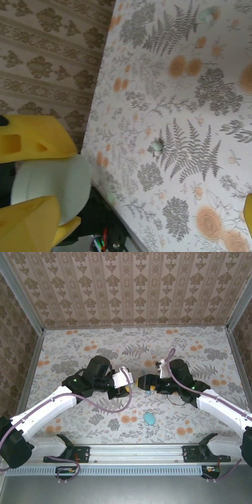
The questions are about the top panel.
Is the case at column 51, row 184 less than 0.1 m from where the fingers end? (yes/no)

yes

